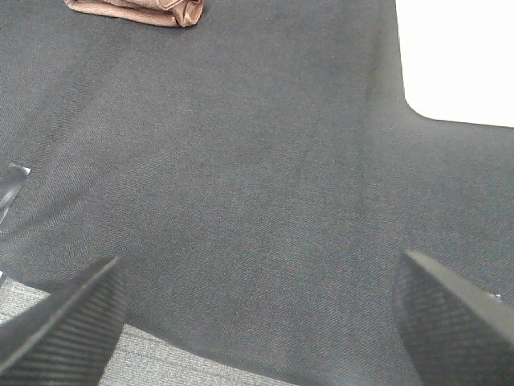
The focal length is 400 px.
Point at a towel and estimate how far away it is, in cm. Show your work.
Location: (137, 12)
Opposite edges: (86, 13), (201, 13)
Span in the image = 201 - 86 = 115 px
Physical span ≈ 15.0 cm
Depth = focal length × physical span / span in the image = 400 × 15.0 / 115 = 52.2 cm
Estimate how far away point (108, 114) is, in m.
0.437
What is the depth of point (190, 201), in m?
0.381
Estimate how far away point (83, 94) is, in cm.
45.2
